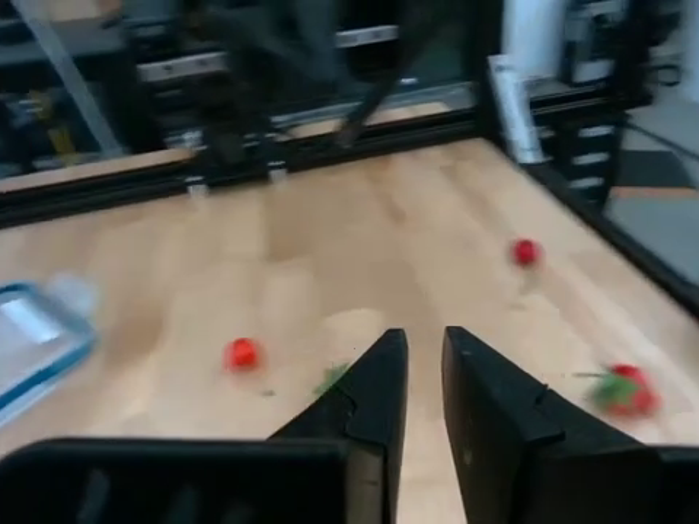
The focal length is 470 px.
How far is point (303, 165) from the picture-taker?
665 mm

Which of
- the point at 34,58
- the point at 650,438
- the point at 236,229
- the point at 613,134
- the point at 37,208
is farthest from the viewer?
the point at 34,58

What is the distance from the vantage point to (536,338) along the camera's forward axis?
0.360m

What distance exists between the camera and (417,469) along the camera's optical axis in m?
0.289

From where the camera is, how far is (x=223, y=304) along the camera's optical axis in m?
0.447

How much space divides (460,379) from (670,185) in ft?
8.295

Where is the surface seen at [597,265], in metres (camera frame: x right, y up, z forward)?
(0.231, -0.003, 0.422)

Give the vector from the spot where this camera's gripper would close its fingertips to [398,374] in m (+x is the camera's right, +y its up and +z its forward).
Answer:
(-0.010, 0.001, -0.029)

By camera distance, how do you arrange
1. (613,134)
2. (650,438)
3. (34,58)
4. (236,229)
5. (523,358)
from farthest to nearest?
(34,58) → (613,134) → (236,229) → (523,358) → (650,438)

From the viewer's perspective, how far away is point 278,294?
1.471 ft

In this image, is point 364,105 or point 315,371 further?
point 364,105

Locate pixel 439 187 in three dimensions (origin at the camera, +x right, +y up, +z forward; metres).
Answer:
(0.112, 0.093, 0.582)

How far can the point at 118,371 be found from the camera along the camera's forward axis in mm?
394

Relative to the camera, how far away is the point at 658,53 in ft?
2.182

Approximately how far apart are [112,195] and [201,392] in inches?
15.53

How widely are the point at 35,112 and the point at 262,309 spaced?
7.852 ft

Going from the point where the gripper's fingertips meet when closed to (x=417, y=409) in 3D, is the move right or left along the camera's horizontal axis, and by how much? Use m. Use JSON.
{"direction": "right", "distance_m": 0.029}

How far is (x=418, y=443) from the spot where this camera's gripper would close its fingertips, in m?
0.219

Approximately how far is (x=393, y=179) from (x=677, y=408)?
410mm

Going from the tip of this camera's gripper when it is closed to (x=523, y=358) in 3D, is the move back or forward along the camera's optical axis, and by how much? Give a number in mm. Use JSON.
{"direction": "forward", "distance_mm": 237}

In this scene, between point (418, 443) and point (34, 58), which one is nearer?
point (418, 443)

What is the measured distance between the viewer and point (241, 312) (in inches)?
17.15

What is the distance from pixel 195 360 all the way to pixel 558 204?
0.408m

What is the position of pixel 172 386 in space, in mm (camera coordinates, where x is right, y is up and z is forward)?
(-137, -97, 374)

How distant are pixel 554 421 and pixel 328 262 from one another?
0.422 meters

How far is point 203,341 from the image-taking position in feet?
1.350

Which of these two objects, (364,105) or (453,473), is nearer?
(453,473)
